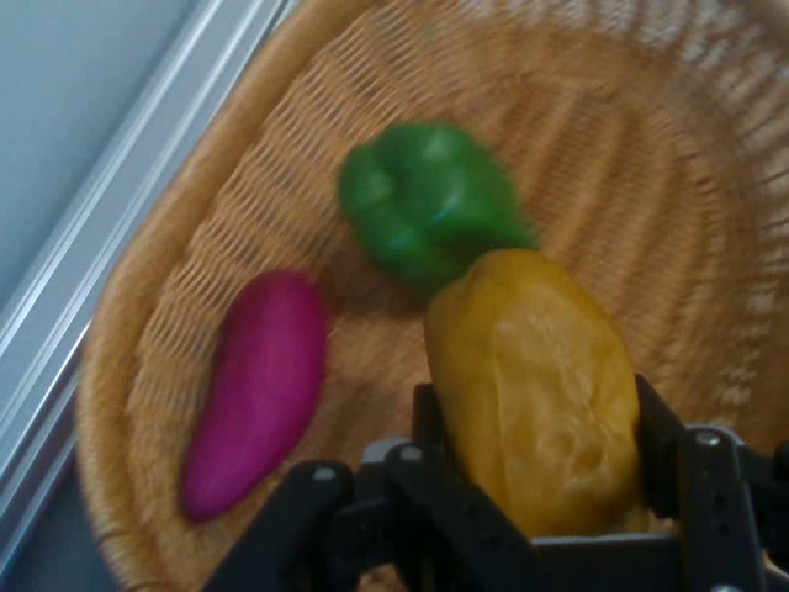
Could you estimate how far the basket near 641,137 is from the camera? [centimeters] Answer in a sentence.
Looking through the camera, the basket near 641,137 is about 36.3 centimeters away.
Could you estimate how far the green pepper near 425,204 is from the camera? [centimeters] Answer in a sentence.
Looking through the camera, the green pepper near 425,204 is about 29.2 centimeters away.
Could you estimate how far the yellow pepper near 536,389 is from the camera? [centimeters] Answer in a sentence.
Looking through the camera, the yellow pepper near 536,389 is about 15.7 centimeters away.
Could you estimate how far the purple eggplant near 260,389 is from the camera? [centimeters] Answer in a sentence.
Looking through the camera, the purple eggplant near 260,389 is about 29.9 centimeters away.
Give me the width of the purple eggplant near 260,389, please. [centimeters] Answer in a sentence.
From the image, the width of the purple eggplant near 260,389 is estimated at 4.5 centimeters.
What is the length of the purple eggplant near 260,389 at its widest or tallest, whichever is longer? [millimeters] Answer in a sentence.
The overall length of the purple eggplant near 260,389 works out to 105 millimeters.
